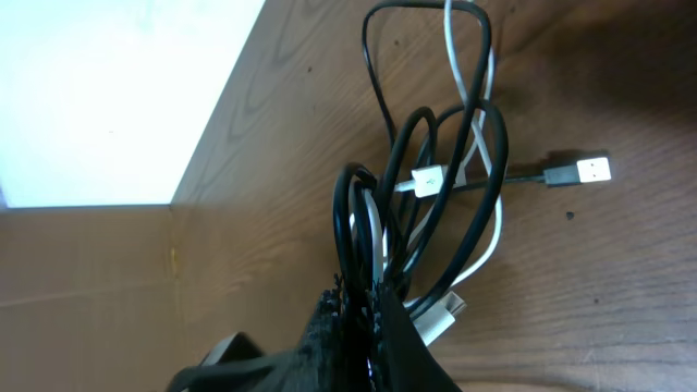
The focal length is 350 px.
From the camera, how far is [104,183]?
33.61 inches

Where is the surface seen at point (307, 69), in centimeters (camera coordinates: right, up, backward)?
(-4.4, 14.7, -41.3)

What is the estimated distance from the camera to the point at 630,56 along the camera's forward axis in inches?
6.85

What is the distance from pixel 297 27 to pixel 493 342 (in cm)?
39.4

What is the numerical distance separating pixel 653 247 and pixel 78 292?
3.411 ft

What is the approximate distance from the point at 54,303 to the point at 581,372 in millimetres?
1001

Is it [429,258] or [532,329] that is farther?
[429,258]

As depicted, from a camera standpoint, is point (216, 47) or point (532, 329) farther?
point (216, 47)

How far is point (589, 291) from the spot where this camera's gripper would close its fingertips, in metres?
0.163

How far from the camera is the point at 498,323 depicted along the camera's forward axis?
23.0cm

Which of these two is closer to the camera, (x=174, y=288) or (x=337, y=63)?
(x=337, y=63)

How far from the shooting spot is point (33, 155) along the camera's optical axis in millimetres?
703

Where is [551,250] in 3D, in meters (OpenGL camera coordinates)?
(0.120, -0.033, -0.204)

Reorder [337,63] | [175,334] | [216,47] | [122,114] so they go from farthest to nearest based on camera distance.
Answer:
[175,334]
[122,114]
[216,47]
[337,63]

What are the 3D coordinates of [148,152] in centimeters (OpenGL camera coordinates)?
(-43.8, 9.2, -78.2)

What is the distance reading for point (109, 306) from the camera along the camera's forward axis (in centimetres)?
84.7

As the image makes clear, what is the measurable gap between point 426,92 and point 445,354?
0.200 metres

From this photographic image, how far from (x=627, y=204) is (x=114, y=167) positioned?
36.29 inches

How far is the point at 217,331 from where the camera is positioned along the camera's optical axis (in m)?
0.682

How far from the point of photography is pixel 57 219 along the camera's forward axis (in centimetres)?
86.2

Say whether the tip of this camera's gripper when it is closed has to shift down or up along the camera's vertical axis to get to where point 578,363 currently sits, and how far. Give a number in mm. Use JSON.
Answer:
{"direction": "down", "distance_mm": 58}

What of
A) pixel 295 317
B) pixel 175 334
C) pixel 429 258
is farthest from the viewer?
pixel 175 334

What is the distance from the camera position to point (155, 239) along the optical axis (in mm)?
967

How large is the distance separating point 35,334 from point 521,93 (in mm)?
1011

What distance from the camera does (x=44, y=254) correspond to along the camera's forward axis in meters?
0.820

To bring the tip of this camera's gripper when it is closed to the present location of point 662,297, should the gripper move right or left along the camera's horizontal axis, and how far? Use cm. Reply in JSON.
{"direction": "right", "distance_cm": 15.0}

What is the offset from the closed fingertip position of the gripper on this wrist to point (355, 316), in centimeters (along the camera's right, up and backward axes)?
(0.3, 0.6, 1.1)
